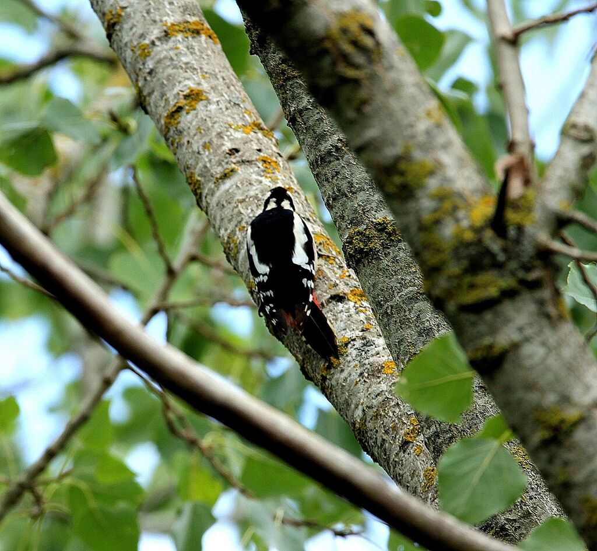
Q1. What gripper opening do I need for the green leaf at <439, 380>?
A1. The true width of the green leaf at <439, 380> is 76 mm.

